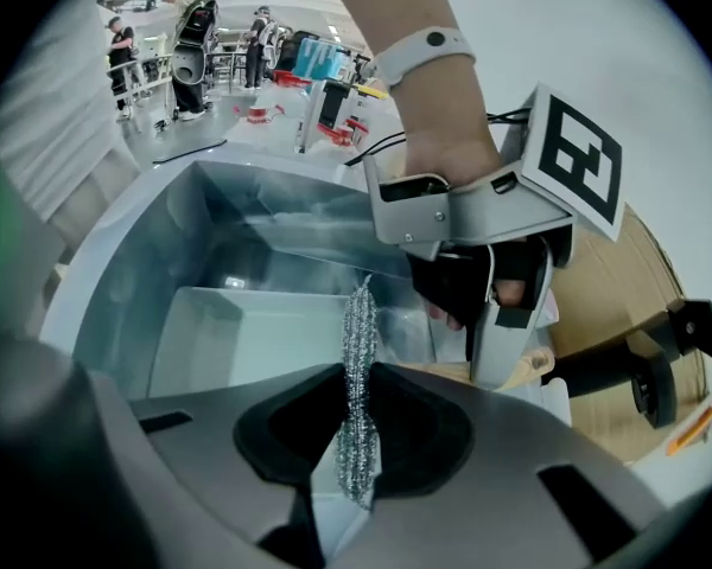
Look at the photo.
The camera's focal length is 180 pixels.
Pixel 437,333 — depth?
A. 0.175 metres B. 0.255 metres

B

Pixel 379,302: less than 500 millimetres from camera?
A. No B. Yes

B

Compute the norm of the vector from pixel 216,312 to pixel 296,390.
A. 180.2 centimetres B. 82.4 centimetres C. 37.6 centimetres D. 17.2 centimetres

D

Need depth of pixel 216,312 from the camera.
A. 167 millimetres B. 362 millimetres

A

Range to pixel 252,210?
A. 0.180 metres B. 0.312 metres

A

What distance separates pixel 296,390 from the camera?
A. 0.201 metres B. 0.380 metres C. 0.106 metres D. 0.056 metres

D

